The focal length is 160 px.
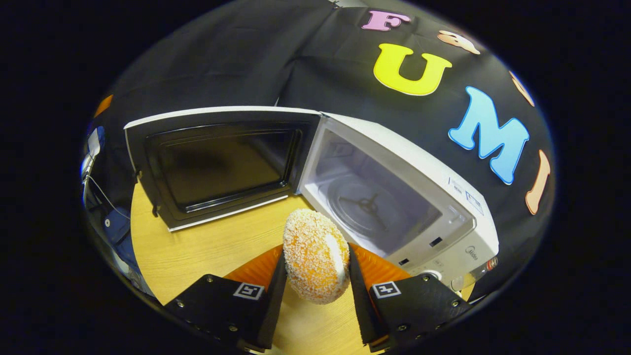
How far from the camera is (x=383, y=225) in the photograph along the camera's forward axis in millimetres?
351

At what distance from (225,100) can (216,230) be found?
3.274ft

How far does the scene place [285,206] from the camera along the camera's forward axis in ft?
1.30

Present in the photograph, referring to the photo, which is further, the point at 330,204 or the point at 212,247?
the point at 330,204

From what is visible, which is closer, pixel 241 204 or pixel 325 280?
pixel 325 280

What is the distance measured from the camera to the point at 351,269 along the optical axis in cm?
9.9

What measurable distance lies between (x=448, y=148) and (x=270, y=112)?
1.999 ft

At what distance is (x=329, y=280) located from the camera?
9.7 cm

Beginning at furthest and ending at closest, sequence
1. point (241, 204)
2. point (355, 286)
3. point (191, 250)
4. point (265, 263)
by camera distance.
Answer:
point (241, 204) → point (191, 250) → point (265, 263) → point (355, 286)

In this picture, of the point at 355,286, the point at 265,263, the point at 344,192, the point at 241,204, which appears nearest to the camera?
the point at 355,286

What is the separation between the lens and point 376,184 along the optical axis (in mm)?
478

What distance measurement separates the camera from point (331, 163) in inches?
18.14

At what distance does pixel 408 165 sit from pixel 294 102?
84.9cm

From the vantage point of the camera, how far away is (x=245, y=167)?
28.0cm

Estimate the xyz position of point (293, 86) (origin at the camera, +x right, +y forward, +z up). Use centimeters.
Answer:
(-13.3, 79.8, 64.7)

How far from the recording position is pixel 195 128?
0.16m

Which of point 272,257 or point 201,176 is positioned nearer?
point 272,257

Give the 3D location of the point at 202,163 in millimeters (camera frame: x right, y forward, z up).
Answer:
(-179, 204, 31)

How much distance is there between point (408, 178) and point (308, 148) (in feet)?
0.73

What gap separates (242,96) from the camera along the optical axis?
797 mm

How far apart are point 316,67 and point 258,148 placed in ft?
2.52

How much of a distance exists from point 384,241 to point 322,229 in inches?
10.13

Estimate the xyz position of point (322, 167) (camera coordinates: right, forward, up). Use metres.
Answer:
(0.019, 0.430, 0.042)
